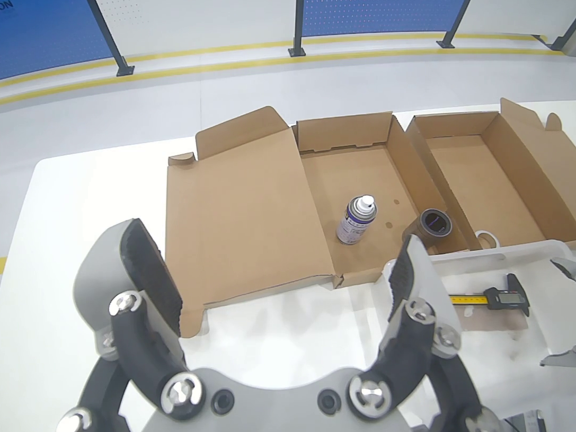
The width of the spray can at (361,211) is 1.5 inches.
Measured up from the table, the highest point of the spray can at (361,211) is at 4.5 inches.
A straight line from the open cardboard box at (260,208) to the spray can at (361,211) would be 6.6 inches long.
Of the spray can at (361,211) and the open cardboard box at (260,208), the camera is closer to the spray can.
